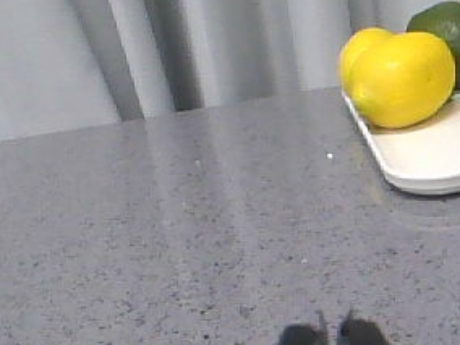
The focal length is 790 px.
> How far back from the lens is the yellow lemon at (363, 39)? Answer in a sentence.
Seen from the camera, the yellow lemon at (363, 39) lies at a depth of 61.2 cm.
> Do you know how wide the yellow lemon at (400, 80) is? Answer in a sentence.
A grasp on the yellow lemon at (400, 80) requires a jaw opening of about 7.8 cm.
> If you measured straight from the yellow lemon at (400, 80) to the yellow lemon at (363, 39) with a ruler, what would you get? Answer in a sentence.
From the yellow lemon at (400, 80) to the yellow lemon at (363, 39) it is 9.9 cm.
